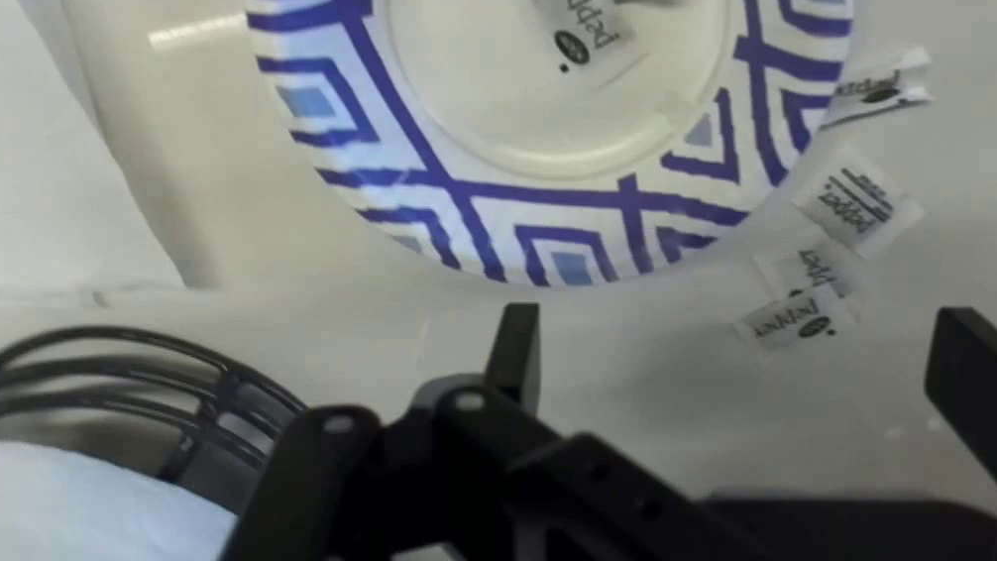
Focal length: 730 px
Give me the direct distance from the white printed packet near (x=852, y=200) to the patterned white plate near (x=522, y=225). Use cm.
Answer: 11.0 cm
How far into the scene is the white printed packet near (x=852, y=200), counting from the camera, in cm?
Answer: 24.2 cm
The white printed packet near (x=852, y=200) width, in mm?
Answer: 27 mm
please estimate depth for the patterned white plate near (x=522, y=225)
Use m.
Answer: 0.220 m
